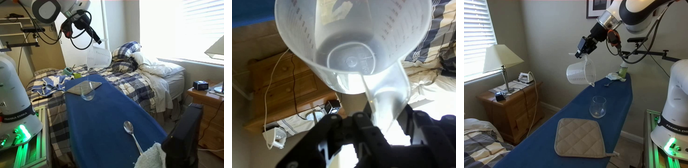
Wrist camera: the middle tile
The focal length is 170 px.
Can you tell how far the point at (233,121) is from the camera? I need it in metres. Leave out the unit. 1.5
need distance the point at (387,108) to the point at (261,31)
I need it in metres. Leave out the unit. 1.6
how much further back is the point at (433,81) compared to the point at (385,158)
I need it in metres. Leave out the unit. 1.3
